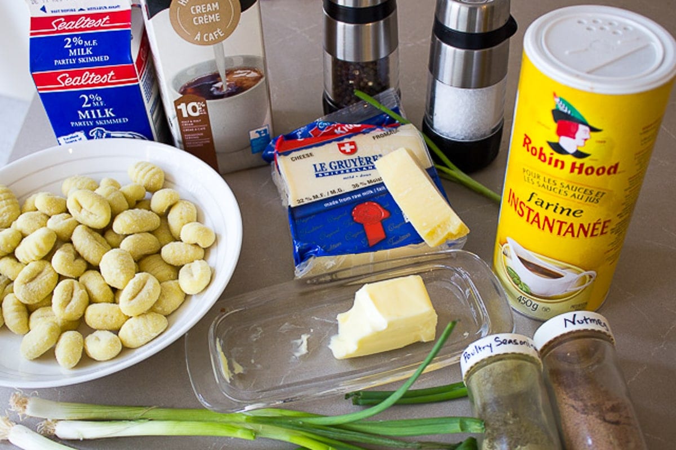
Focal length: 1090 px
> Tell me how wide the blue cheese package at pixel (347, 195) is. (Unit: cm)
9
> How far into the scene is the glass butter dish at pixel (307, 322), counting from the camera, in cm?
64
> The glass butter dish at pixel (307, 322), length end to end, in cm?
19
